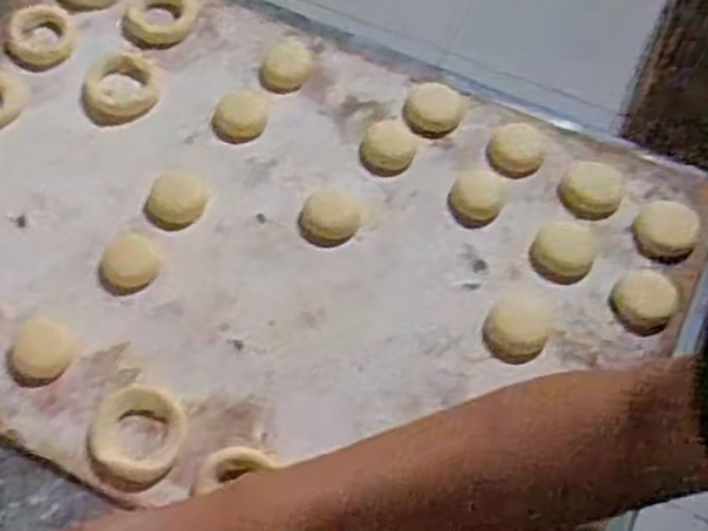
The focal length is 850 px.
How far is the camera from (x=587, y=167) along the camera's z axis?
69.2cm

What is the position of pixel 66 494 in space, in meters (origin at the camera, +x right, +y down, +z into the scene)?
(-0.189, 0.151, 0.538)

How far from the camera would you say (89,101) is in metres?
0.696

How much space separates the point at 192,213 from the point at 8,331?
162 mm

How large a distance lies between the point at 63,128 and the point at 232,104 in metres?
0.139

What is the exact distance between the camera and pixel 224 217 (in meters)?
0.650

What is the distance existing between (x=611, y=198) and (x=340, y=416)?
10.70 inches

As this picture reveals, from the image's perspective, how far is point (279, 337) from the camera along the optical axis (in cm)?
60.2

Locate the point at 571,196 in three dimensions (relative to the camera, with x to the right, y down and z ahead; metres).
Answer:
(0.163, -0.051, 0.676)

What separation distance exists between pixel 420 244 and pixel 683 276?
7.35 inches

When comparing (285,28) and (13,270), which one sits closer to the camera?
(13,270)

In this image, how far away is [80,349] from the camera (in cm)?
58.3

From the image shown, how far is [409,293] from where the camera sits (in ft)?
2.048

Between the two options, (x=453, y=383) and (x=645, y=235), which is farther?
(x=645, y=235)

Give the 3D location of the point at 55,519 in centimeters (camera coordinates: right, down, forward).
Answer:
(-19.4, 16.6, 53.0)

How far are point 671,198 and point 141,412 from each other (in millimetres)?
426

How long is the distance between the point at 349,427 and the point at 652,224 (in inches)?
10.91

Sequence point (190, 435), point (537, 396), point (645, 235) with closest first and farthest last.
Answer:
point (537, 396)
point (190, 435)
point (645, 235)

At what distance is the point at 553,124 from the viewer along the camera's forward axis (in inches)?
28.20

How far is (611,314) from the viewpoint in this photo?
62.8 centimetres

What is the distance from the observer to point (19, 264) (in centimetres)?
61.8

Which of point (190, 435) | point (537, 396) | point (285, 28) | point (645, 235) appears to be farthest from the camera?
point (285, 28)
